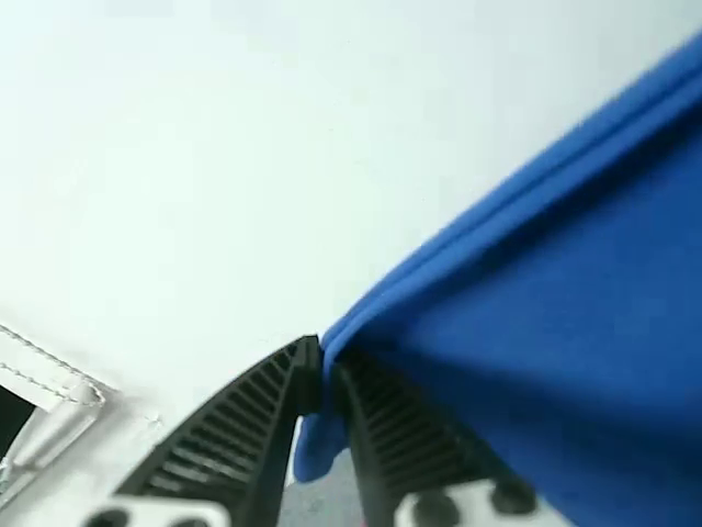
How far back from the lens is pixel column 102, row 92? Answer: Roughly 30.1 cm.
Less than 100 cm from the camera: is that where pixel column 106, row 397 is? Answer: yes
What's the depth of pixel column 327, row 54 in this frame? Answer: I'd estimate 29.4 cm.
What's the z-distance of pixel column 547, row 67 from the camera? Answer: It's 30.5 cm away.
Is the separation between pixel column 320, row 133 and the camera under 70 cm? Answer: yes
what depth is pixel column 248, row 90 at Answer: 30.5 cm from the camera.
